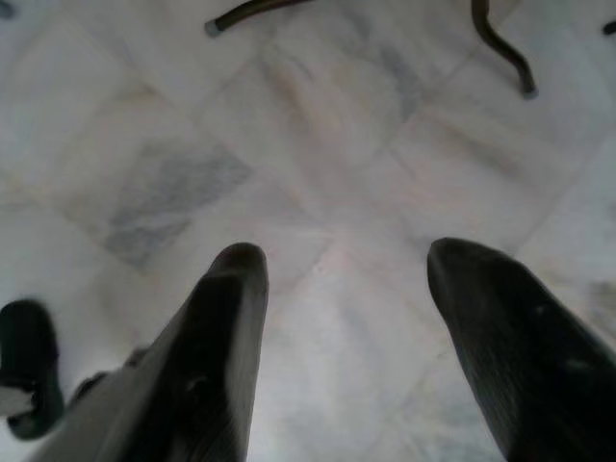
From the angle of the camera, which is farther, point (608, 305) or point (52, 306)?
point (608, 305)

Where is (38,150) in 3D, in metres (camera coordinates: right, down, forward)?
(-0.426, -0.118, 0.608)

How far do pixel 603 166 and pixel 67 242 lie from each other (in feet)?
3.523

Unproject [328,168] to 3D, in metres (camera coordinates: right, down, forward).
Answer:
(0.035, -0.101, 0.689)

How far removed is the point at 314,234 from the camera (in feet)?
2.197

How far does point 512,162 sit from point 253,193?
0.550 metres

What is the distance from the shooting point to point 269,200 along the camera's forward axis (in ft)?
2.180

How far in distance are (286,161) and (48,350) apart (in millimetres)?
469

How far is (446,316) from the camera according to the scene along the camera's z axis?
3.59 inches

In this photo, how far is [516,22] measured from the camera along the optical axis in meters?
0.843

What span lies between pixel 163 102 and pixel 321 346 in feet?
1.608

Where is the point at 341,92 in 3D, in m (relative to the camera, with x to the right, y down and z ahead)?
(0.059, -0.244, 0.712)

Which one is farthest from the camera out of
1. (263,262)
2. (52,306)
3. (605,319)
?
(605,319)

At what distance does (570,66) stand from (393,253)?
0.614 m

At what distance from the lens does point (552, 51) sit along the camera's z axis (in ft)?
2.807

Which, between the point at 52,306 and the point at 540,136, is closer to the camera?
the point at 52,306

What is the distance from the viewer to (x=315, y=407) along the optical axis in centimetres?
63.4

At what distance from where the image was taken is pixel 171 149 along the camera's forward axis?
64.6cm

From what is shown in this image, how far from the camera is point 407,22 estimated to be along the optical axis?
0.768 metres

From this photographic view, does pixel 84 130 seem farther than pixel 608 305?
No

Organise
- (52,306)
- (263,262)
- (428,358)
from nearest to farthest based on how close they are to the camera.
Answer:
(263,262) → (52,306) → (428,358)

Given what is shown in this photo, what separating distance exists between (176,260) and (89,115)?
275 mm

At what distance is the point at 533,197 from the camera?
818mm
